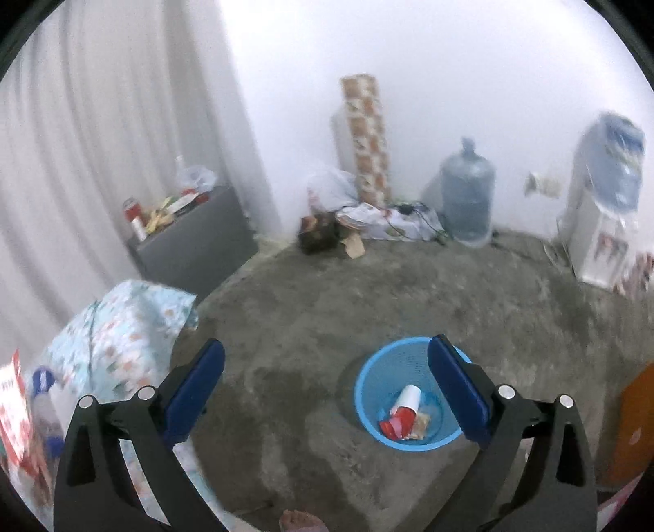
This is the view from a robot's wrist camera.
Report the point-to-point distance between the white-and-red paper cup at <407, 404> and the crumpled red wrapper at <390, 427>. I need it in inches. Roughly is fine. Leave out the unit.
3
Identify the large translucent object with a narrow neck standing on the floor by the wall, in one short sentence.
It is a large plastic water bottle.
Find the distance between the white-and-red paper cup at <407, 404> and the camera. I need it in inches. Roughly is fine. Leave out the unit.
21
Could you figure out which of the small snack packet at <421, 422> and the floral cloth at <123, 332> is farther away?
small snack packet
Give an estimate of the distance between the spot at pixel <417, 334> and the spot at pixel <407, 97>. I need it in inches. Roughly is fine. Leave out the unit.
42
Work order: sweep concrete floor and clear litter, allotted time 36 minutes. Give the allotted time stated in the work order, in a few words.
36 minutes
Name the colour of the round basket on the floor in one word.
Blue
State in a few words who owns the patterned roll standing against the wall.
Can't tell from the photo.
